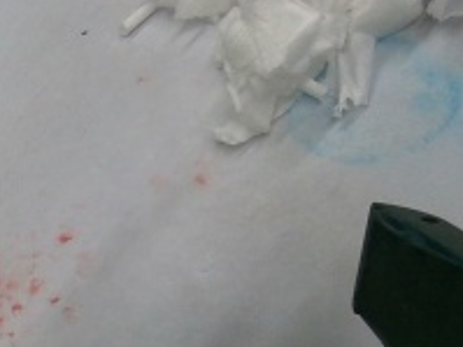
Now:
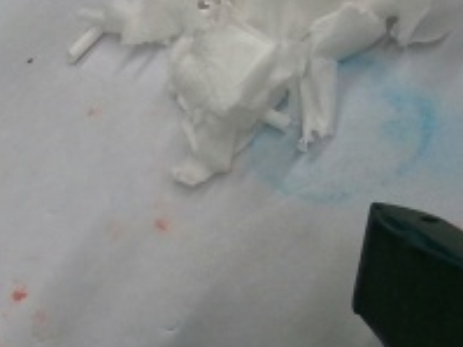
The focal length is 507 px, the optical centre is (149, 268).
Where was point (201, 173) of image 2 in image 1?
[241, 134]
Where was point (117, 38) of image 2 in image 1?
[170, 12]
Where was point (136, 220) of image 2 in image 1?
[177, 175]
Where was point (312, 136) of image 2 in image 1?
[347, 104]
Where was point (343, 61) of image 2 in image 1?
[380, 39]
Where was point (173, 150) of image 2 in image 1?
[215, 114]
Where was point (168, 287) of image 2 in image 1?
[204, 234]
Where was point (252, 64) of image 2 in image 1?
[296, 32]
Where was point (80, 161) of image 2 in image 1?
[128, 122]
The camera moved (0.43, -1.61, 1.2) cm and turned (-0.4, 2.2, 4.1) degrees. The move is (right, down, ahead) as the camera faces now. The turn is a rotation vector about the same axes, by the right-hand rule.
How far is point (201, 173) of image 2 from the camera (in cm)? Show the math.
In image 1: (241, 134)
Lens distortion: small
Without the rotation = (241, 134) rotated by (0.4, -2.2, -4.1) degrees = (211, 125)
Disparity in y = 125 - 173 = -48 px
Pixels from centre = 125 - 268 = -143 px
Depth = (focal length · move down - pixels from centre · move ahead) / disparity = (507 · (-1.61) - (-143) · 1.2) / (-48) = (-816.27 - (-171.6)) / (-48) = -644.67 / (-48) = 13.4 cm
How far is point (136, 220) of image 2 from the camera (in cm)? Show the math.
In image 1: (177, 175)
Lens distortion: small
Without the rotation = (177, 175) rotated by (0.4, -2.2, -4.1) degrees = (151, 170)
Disparity in y = 170 - 220 = -50 px
Pixels from centre = 170 - 268 = -98 px
Depth = (focal length · move down - pixels from centre · move ahead) / disparity = (507 · (-1.61) - (-98) · 1.2) / (-50) = (-816.27 - (-117.6)) / (-50) = -698.67 / (-50) = 14.0 cm
